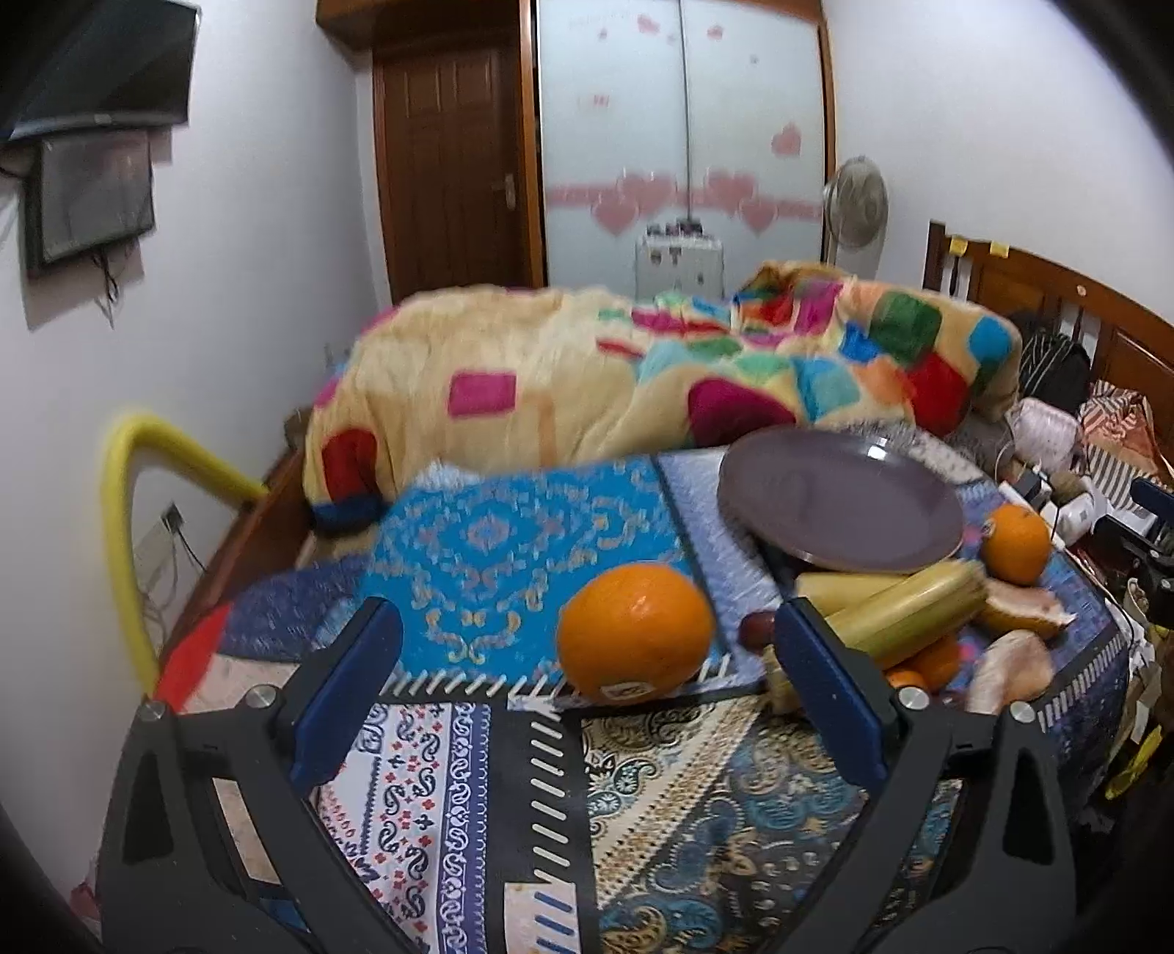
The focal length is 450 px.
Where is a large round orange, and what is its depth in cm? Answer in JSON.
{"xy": [634, 632], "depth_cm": 16.5}
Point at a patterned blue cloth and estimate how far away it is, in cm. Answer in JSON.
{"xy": [513, 544], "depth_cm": 29.3}
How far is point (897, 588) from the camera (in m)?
0.162
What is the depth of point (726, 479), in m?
0.310
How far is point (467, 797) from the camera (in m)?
0.144
